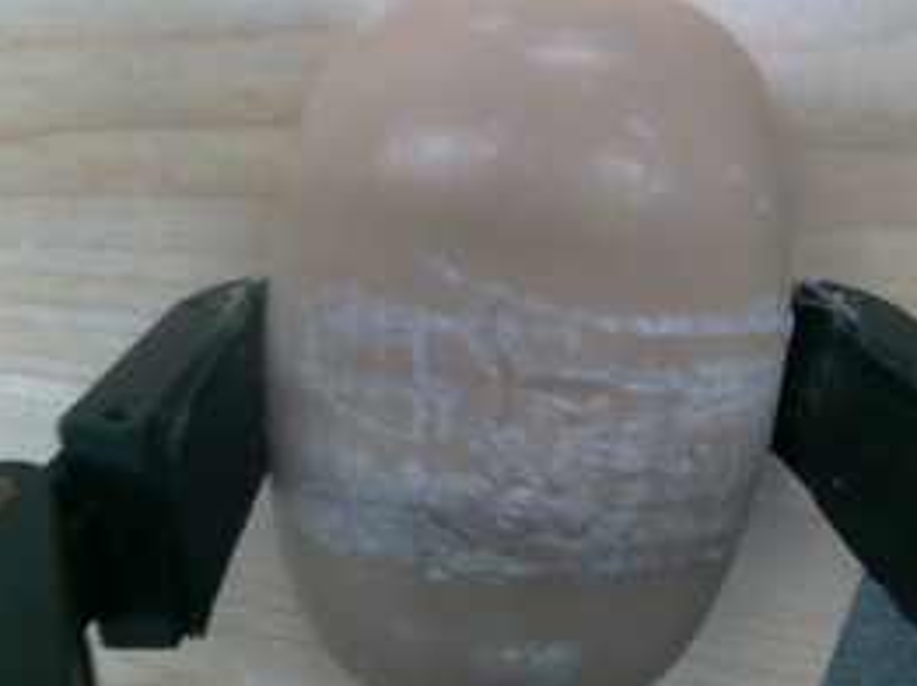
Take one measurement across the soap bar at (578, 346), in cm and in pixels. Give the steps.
Actual span ≈ 5.5 cm
Opposite edges: (267, 346), (785, 346)
Span in pixels = 785 - 267 = 518 px
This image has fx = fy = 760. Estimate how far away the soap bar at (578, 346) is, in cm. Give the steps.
Depth = focal length * actual span / span in pixels = 760 * 5.5 / 518 = 8.1 cm
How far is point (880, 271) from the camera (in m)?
0.100
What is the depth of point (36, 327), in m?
0.103
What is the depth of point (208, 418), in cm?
7.0
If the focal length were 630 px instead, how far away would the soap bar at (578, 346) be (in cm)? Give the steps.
Depth = focal length * actual span / span in pixels = 630 * 5.5 / 518 = 6.7 cm
